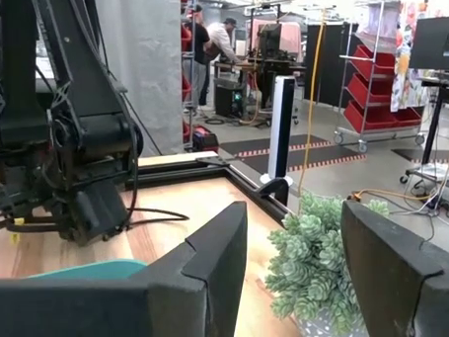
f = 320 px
From the tips of the fingers, how far forward along the approach axis is the plant at (309, 279)? Tell me briefly. -> Something like 11.9 centimeters.
In camera terms, does the TCP go up or down to point at the plant at (309, 279)? Tell me briefly. -> Down, as the camera sees it.
Before grasping the plant at (309, 279), does the gripper need to go left? Write 1 for yes and 0 for no. -> 0
